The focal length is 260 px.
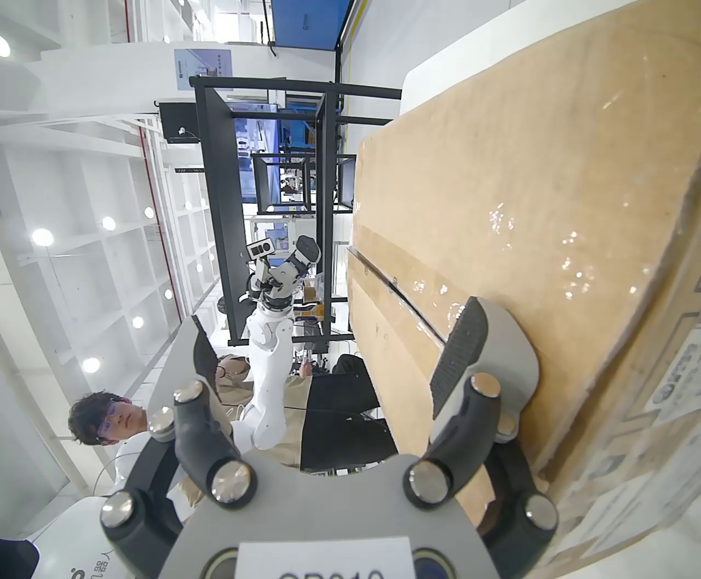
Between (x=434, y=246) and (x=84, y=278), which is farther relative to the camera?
(x=84, y=278)

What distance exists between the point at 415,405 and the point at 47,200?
4.641 meters

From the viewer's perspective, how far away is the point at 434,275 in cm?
14.5

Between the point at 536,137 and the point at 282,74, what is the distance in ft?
11.179

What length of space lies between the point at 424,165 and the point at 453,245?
5.5 cm

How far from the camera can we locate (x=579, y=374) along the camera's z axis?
7.0 cm

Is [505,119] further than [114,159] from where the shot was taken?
No

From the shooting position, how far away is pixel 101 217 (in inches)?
141.11

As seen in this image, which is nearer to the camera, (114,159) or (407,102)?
(407,102)

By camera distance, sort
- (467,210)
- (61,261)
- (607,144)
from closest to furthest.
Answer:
(607,144), (467,210), (61,261)

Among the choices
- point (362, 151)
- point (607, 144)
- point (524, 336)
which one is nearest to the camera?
point (607, 144)

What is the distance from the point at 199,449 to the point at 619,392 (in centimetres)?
10.6

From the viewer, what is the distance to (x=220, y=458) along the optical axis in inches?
2.48

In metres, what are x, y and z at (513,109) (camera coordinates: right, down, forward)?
(0.057, -0.057, 0.084)

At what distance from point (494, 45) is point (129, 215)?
201.99 inches

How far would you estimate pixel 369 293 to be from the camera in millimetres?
277

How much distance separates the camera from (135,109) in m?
2.606

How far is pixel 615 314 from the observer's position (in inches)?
2.40

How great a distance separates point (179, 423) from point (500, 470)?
0.091m

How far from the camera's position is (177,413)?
0.073 meters

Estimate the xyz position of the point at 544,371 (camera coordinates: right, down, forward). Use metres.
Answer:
(0.063, 0.028, 0.080)

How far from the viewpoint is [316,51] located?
8.809 ft

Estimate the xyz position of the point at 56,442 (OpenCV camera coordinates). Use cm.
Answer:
(-331.3, 186.0, 281.3)
